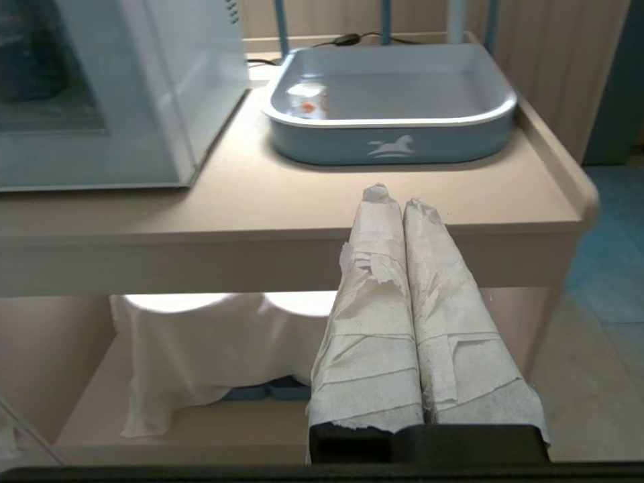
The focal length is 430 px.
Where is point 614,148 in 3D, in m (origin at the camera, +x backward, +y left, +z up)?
(-1.956, -1.390, 0.441)

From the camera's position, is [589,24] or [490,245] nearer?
[490,245]

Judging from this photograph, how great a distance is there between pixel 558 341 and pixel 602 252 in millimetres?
482

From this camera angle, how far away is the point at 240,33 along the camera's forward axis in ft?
2.44

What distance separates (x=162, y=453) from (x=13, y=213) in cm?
51.2

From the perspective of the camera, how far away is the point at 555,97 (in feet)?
3.30

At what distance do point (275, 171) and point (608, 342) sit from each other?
4.094 ft

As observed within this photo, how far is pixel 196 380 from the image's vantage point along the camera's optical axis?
0.81 m

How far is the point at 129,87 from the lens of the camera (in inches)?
18.25

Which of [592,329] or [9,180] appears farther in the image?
[592,329]

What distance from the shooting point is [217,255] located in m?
0.50

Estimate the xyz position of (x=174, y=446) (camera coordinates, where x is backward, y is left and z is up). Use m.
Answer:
(-0.817, 0.262, -0.370)

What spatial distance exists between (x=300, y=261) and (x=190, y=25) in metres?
0.32

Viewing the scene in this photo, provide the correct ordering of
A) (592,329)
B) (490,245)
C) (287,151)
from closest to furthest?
(490,245)
(287,151)
(592,329)

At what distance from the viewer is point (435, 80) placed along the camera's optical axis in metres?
0.77

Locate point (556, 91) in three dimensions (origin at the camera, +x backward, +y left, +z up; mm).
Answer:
(-997, -559, 357)

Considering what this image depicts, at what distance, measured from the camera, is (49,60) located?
0.46 metres

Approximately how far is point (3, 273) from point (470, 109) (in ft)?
2.13

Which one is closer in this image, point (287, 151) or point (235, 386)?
point (287, 151)

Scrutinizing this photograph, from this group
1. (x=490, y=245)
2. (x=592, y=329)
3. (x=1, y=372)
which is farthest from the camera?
(x=592, y=329)

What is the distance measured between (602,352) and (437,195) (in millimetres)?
1119

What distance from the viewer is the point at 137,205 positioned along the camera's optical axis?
0.53 metres

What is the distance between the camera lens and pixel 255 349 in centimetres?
76.8
